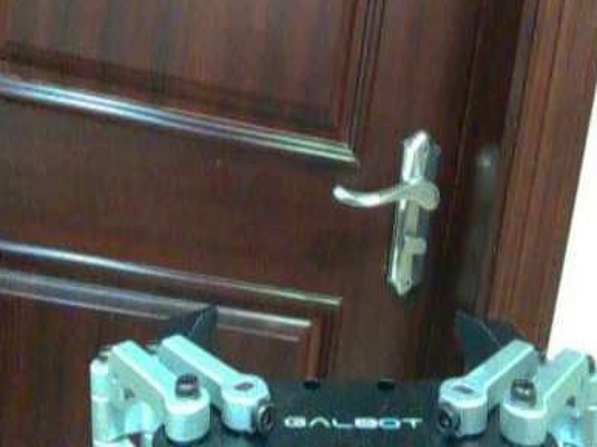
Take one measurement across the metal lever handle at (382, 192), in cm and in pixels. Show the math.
Physical size ≈ 10.8 cm
Endpoints: (333, 190), (438, 195)
Size in the image = √((438 - 333)² + (195 - 190)²) = 105 px
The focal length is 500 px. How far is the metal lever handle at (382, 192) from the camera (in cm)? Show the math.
Depth = focal length × physical size / size in the image = 500 × 10.8 / 105 = 51.4 cm
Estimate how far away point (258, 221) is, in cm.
54.1
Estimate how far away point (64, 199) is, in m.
0.522
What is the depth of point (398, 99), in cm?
54.3
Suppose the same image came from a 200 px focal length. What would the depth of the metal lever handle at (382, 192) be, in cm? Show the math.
Depth = focal length × physical size / size in the image = 200 × 10.8 / 105 = 20.6 cm
